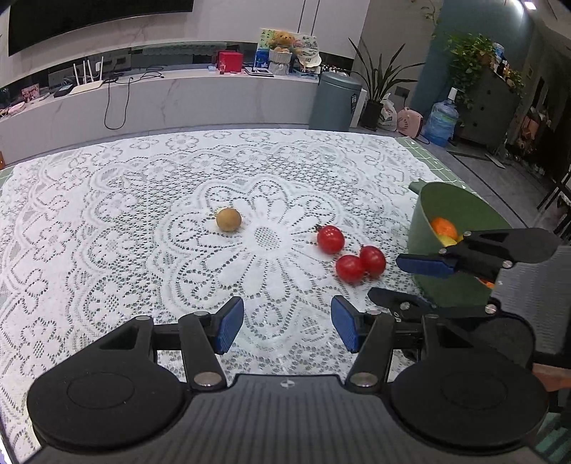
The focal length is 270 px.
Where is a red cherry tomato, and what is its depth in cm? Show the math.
Location: (373, 260)
Opposite edges: (364, 246), (382, 273)
Apparent size = √((382 − 364)² + (273 − 246)²) = 32 px
Physical size ≈ 3.5 cm
Depth = focal length × physical size / apparent size = 270 × 3.5 / 32 = 29.5 cm
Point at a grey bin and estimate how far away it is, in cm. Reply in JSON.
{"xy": [338, 92], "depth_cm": 132.1}
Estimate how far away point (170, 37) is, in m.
1.13
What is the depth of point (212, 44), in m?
1.30
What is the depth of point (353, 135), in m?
0.58
